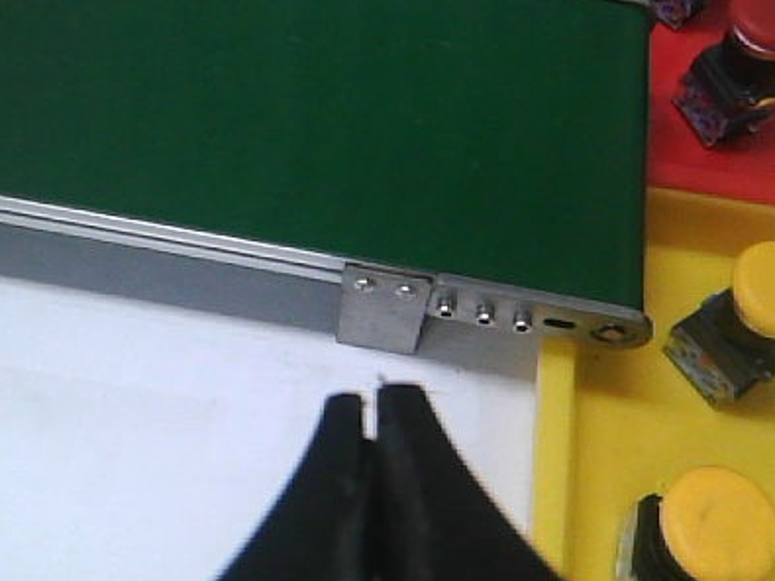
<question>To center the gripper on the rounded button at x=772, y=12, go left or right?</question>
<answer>right</answer>
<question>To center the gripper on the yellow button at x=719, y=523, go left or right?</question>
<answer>right</answer>
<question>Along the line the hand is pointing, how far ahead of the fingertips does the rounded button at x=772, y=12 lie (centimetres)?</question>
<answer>32.2 cm</answer>
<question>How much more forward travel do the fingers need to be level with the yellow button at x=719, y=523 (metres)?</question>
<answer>0.152 m</answer>
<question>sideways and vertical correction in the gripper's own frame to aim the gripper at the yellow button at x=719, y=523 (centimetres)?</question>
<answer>right: 10.5 cm / down: 12.9 cm</answer>
